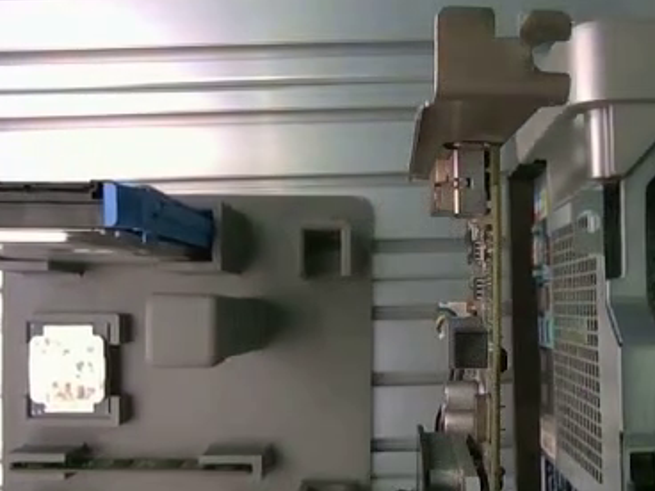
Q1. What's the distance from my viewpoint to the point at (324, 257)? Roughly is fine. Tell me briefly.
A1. Close to 40 centimetres.

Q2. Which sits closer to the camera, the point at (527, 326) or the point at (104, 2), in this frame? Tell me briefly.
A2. That's the point at (527, 326).

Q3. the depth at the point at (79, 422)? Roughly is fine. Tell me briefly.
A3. Around 41 centimetres.

